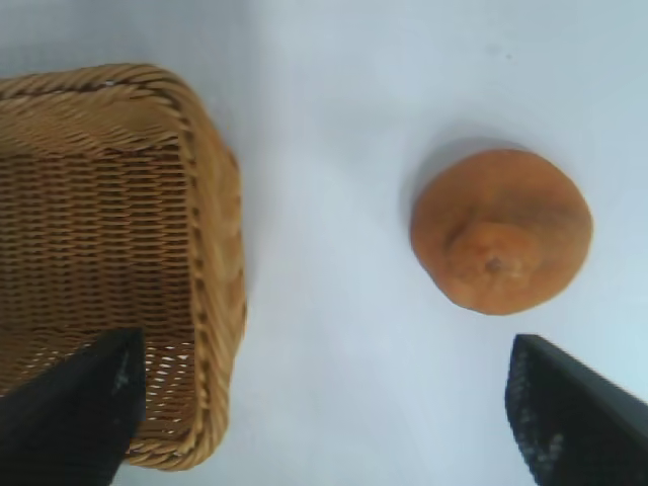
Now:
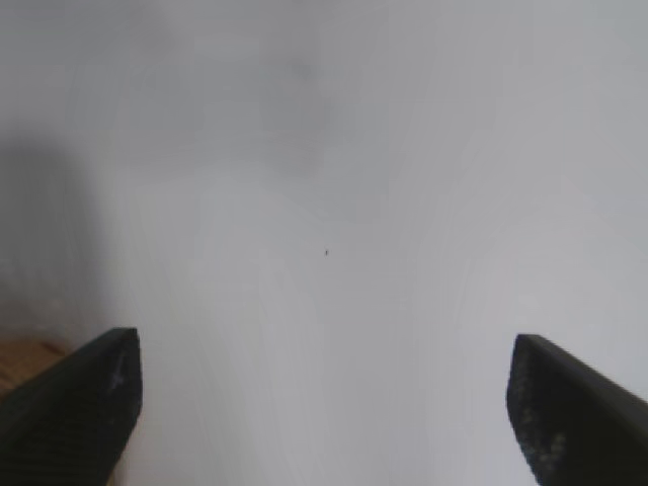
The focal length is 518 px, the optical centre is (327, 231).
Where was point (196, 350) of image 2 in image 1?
[349, 139]
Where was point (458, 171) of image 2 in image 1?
out of view
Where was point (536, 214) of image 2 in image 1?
out of view
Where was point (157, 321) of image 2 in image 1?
[314, 107]
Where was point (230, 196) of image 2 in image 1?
out of view
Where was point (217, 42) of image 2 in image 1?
out of view
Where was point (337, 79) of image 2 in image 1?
out of view
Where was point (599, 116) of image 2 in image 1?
out of view
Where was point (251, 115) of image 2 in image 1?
out of view
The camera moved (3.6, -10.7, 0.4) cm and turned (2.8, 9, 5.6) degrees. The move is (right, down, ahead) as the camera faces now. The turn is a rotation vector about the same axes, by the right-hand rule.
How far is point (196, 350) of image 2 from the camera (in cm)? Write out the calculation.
In image 1: (349, 139)
Lens distortion: small
Without the rotation = (349, 139) rotated by (-2.8, -9, -5.6) degrees = (260, 167)
Parallax in y = 167 − 350 = -183 px
Pixels from centre = 167 − 231 = -64 px
Depth = (focal length × move down − pixels from centre × move ahead) / parallax = (518 × (-10.7) − (-64) × 0.4) / (-183) = (-5542.6 − (-25.6)) / (-183) = -5517 / (-183) = 30.1 cm
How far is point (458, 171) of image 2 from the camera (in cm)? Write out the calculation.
In image 1: out of view, so can't triangulate
Depth ≈ 28.7 cm
